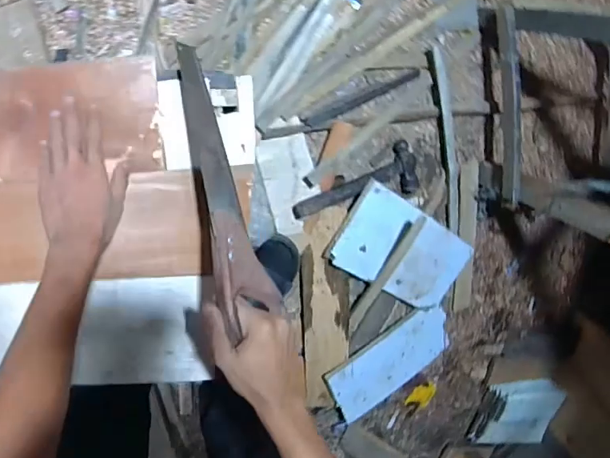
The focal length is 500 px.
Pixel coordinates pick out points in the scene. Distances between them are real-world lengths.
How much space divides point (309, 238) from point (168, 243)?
48.0 cm

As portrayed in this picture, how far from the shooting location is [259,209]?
952 mm

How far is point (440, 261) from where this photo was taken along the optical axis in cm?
111.9

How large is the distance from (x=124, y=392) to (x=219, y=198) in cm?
43.7

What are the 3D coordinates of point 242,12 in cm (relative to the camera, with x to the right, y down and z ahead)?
(-9.1, -38.5, 82.5)

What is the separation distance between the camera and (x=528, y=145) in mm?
1111

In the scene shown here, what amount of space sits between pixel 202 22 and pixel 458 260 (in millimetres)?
771

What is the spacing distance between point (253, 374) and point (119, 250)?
9.02 inches

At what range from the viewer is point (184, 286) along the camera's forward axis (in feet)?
1.90

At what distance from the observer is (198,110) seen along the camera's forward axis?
20.60 inches

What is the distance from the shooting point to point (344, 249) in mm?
991

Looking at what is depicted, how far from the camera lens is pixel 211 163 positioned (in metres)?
0.51

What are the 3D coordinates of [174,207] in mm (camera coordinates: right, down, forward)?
(-149, -24, 550)

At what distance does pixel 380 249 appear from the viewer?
1013 millimetres

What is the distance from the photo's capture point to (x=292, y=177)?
3.121 ft

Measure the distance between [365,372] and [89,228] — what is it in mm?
841

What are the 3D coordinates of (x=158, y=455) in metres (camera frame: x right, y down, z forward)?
(-0.327, 0.573, 1.112)
